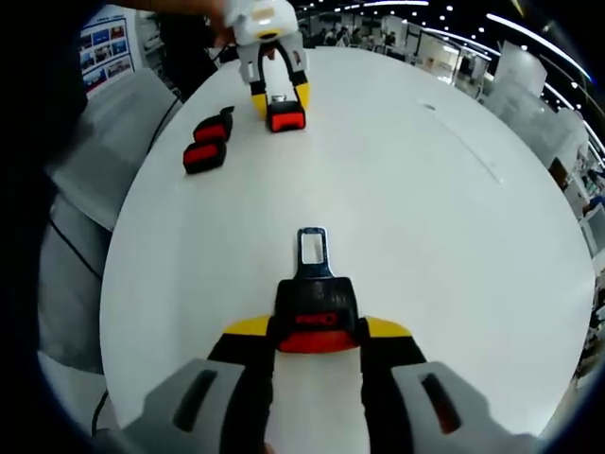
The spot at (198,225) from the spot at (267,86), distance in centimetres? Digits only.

41.5

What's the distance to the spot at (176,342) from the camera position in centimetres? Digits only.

11.4

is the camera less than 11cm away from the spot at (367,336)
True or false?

true

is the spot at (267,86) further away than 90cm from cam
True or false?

false

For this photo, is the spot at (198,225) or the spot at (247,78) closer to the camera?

spot at (198,225)

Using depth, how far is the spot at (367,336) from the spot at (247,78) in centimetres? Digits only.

31.2

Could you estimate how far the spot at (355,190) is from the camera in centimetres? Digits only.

19.1

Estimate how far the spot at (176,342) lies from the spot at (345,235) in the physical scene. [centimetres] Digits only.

16.8

